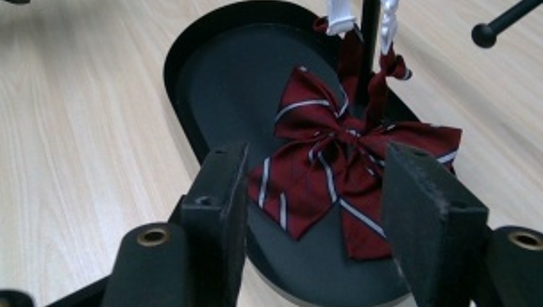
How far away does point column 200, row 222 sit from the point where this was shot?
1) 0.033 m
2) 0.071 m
2) 0.071 m
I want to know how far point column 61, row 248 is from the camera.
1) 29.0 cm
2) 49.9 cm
1) 29.0 cm
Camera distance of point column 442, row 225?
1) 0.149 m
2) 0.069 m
2) 0.069 m
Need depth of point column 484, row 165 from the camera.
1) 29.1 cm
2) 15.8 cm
1) 29.1 cm
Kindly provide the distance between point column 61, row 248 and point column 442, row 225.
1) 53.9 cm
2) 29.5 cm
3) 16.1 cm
2) 29.5 cm
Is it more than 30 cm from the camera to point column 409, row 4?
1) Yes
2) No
1) Yes
